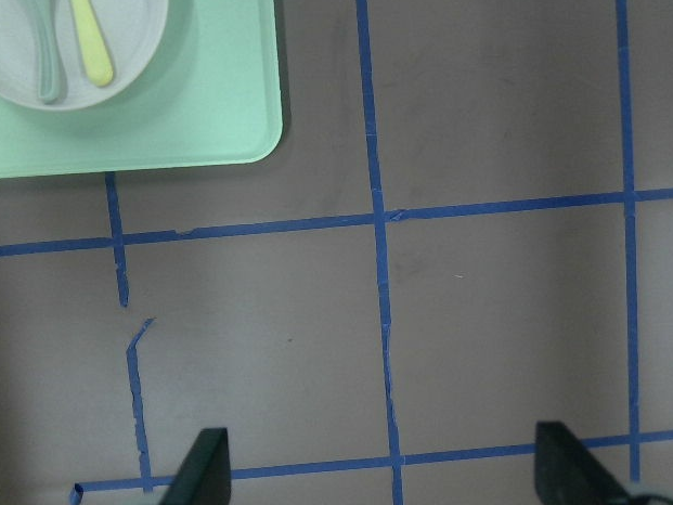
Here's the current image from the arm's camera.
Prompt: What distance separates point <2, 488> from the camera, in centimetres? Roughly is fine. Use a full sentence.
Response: The estimated depth of point <2, 488> from the camera is 49 cm.

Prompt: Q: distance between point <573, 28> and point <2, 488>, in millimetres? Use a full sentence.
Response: In the real scene, point <573, 28> and point <2, 488> are separated by 692 mm, point to point.

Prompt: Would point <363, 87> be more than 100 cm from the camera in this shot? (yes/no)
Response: No.

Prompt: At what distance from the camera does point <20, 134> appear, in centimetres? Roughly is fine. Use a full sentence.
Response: Along the camera's viewing axis, point <20, 134> is 45 cm out.

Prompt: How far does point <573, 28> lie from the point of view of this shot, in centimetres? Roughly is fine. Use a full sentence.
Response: The camera is separated from point <573, 28> by 45 cm.

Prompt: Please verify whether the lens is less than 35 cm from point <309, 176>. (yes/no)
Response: No.

